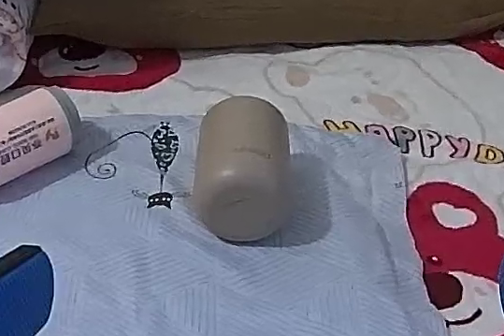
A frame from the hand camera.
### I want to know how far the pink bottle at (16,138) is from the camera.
0.544 m.

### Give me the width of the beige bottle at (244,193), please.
0.072 m.

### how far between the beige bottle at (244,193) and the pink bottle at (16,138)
0.197 m.

